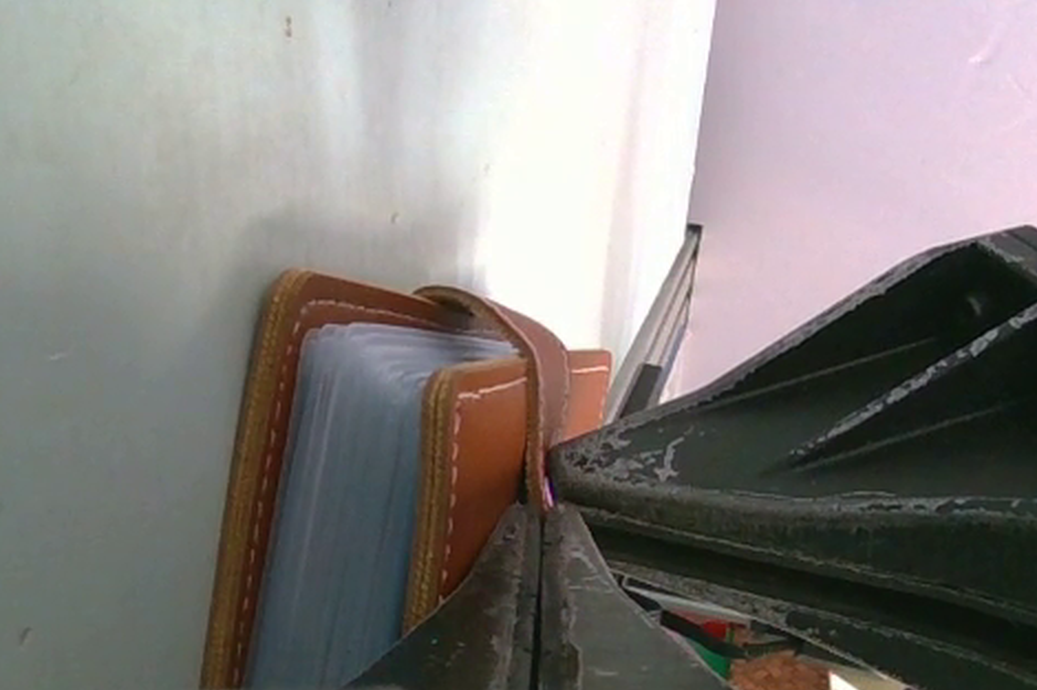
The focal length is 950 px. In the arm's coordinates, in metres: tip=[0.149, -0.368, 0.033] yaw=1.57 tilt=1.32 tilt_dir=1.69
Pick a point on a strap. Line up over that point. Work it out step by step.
Strap: pixel (548, 362)
Spot straight below the gripper: (539, 529)
Gap right in the picture ≈ 0.021 m
Gap up in the picture ≈ 0.016 m
Picture right, in the arm's axes = (cos(yaw), sin(yaw)) = (cos(1.57), sin(1.57)) = (0.001, 1.000)
Picture up, in the arm's axes = (-sin(yaw), cos(yaw)) = (-1.000, 0.001)
Move = gap right × picture right + gap up × picture up = 0.021 × (0.001, 1.000) + 0.016 × (-1.000, 0.001) = (-0.016, 0.021) m
Target = tip + move = (0.149, -0.368) + (-0.016, 0.021) = (0.133, -0.347) m
Length of the move = √((-0.016)² + 0.021²) = 0.026 m
Lined up already (within 0.02 m)? 0.026 ≥ 0.02, so no
